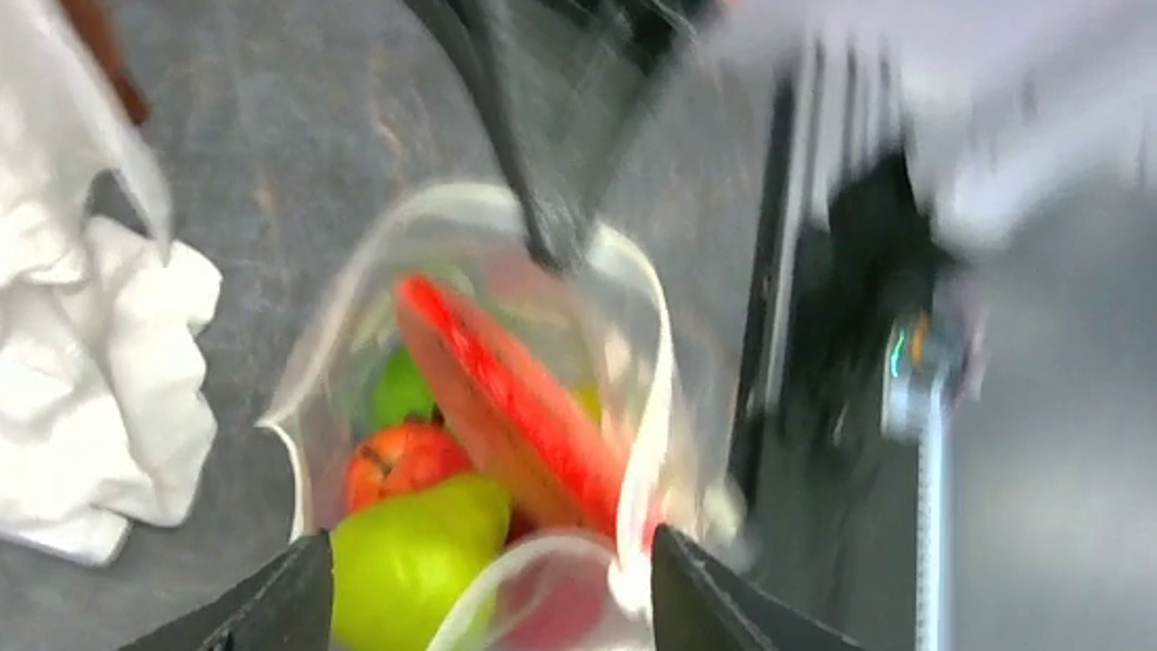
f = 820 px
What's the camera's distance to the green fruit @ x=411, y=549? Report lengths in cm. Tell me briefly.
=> The green fruit @ x=411, y=549 sits 28.9 cm from the camera.
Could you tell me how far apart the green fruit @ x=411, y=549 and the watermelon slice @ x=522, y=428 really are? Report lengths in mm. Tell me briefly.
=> The green fruit @ x=411, y=549 and the watermelon slice @ x=522, y=428 sit about 58 mm from each other.
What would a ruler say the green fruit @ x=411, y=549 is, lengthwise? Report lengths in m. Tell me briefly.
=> Tip to tip, the green fruit @ x=411, y=549 measures about 0.081 m.
